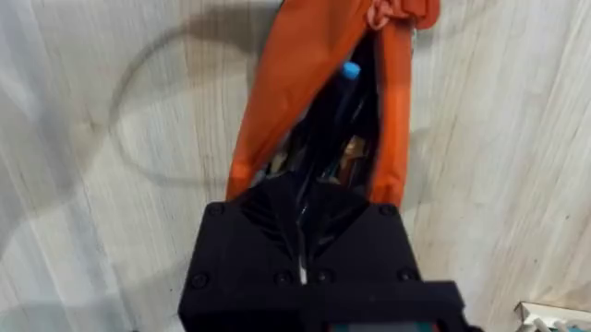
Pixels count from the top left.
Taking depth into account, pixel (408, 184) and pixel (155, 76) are 22 cm apart.
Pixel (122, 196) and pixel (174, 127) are 8 cm apart.
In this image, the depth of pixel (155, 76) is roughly 24 cm.
